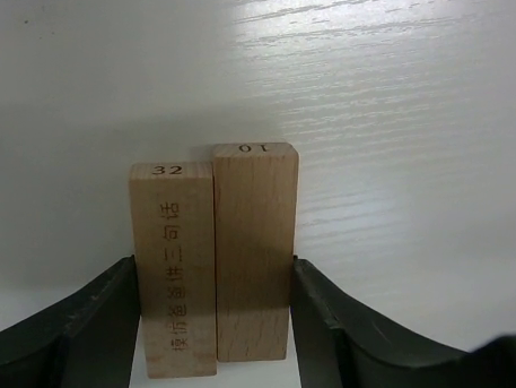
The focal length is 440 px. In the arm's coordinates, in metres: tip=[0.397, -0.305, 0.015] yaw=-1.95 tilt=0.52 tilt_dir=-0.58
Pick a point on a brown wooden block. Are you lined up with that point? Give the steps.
Brown wooden block: pixel (171, 194)
Spot straight below the gripper: (214, 267)
Offset right in the picture ≈ -0.012 m
Offset up in the picture ≈ 0.031 m
Picture right, in the arm's axes = (cos(yaw), sin(yaw)) = (cos(-1.95), sin(-1.95)) = (-0.370, -0.929)
Picture up, in the arm's axes = (-sin(yaw), cos(yaw)) = (0.929, -0.370)
Move = offset right × picture right + offset up × picture up = -0.012 × (-0.370, -0.929) + 0.031 × (0.929, -0.370) = (0.033, 0.000) m
Target = tip + move = (0.397, -0.305) + (0.033, 0.000) = (0.430, -0.305) m
Length of the move = √(0.033² + 0.000²) = 0.033 m
Lined up (within 0.02 m)? 0.033 ≥ 0.02, so no
